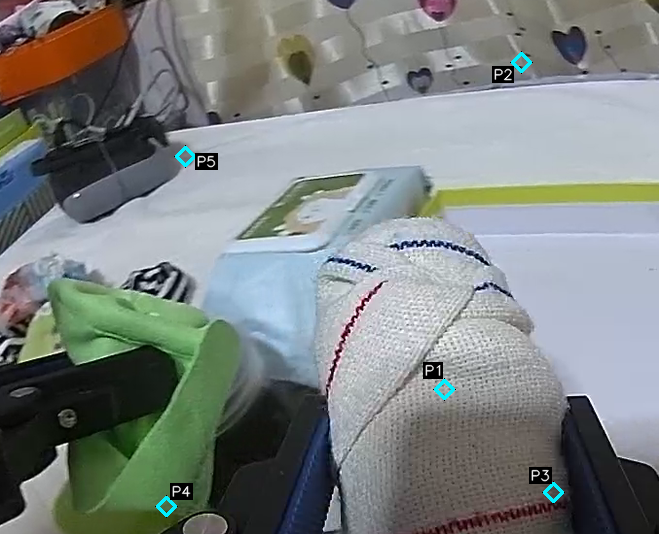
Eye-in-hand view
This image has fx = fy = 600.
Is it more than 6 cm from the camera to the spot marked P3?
Yes.
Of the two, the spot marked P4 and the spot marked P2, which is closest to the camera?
spot marked P4
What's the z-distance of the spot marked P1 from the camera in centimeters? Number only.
9.8
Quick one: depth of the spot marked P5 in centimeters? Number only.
68.3
